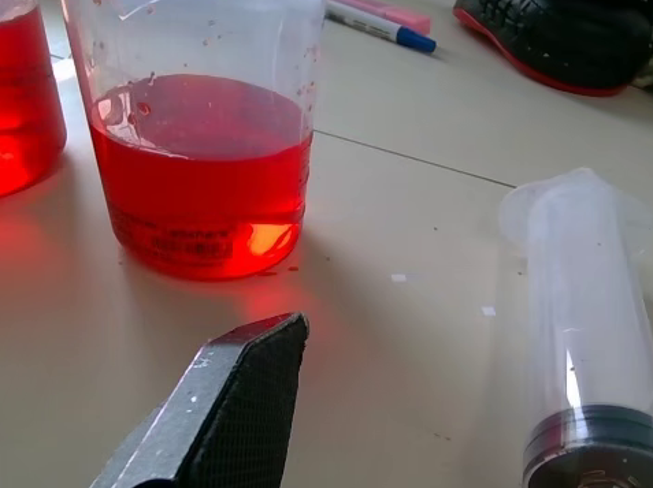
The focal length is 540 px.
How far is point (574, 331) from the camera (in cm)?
15.1
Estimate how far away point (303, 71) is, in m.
0.162
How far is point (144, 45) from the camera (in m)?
0.142
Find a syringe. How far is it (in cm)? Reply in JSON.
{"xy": [604, 473], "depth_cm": 11.9}
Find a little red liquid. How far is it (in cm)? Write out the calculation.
Position in the image: (203, 155)
Endpoints: (101, 176), (307, 176)
Apparent size = 307 − 101 = 206 px
Real size ≈ 6.4 cm
Depth = focal length × real size ÷ apparent size = 540 × 6.4 ÷ 206 = 16.8 cm
